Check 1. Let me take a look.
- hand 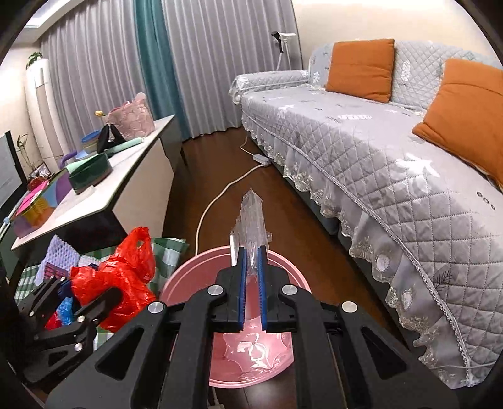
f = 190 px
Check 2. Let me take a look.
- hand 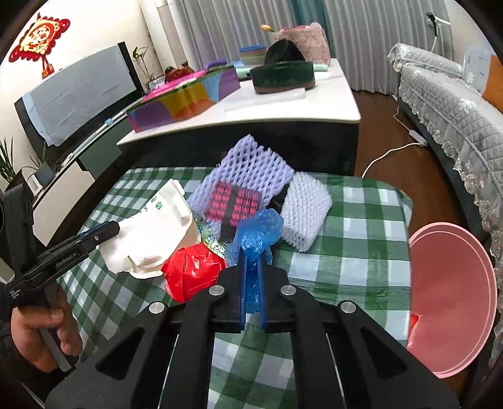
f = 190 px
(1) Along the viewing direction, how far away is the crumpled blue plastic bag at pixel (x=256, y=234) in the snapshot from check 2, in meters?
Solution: Roughly 0.130 metres.
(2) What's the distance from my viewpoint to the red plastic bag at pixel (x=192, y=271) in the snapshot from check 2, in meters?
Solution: Roughly 0.193 metres.
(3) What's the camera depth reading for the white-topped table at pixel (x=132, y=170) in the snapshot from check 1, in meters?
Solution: Roughly 0.437 metres.
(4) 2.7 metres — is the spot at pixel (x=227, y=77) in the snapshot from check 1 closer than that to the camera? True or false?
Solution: True.
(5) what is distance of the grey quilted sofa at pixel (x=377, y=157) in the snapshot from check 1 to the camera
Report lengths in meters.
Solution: Roughly 0.306 metres.
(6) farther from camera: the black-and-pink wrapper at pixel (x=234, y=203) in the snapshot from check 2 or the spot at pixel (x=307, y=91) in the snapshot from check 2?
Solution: The spot at pixel (x=307, y=91) in the snapshot from check 2.
